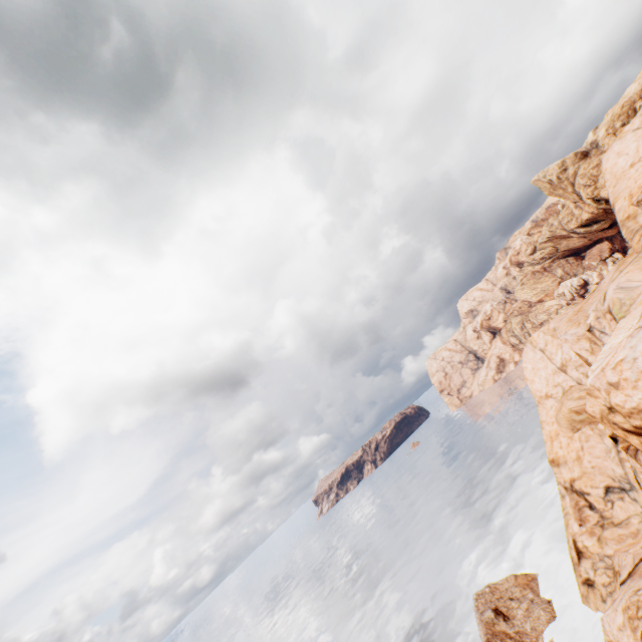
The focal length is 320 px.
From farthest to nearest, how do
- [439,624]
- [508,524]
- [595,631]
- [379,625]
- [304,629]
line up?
1. [304,629]
2. [379,625]
3. [508,524]
4. [439,624]
5. [595,631]

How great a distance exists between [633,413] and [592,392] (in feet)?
5.25

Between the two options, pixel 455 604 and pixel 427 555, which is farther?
pixel 427 555

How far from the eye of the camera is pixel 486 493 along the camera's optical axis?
62.6m

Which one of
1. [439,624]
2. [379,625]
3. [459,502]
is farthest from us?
[459,502]

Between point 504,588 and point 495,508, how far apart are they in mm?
20628

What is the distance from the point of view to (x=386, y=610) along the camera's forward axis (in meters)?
54.5

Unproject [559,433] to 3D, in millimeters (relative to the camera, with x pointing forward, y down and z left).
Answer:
(34844, 12250, -25861)

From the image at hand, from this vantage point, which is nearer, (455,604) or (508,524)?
(455,604)

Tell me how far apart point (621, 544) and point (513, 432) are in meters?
54.1

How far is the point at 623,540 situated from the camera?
28.3 metres

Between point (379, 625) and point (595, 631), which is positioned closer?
point (595, 631)

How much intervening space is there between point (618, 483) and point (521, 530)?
21317 millimetres

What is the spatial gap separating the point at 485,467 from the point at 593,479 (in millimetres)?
45388

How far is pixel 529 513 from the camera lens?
47.1 metres

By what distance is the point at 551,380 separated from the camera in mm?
34656

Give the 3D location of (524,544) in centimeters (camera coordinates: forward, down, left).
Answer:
(4244, 2951, -2685)

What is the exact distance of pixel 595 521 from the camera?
1230 inches

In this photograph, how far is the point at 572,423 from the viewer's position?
106 feet

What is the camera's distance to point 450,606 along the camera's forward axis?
4319 cm

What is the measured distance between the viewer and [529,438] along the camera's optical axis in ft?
224

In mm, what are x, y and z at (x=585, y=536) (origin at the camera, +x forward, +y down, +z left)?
(30484, 20434, -25102)

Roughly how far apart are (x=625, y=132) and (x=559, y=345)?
2007 cm
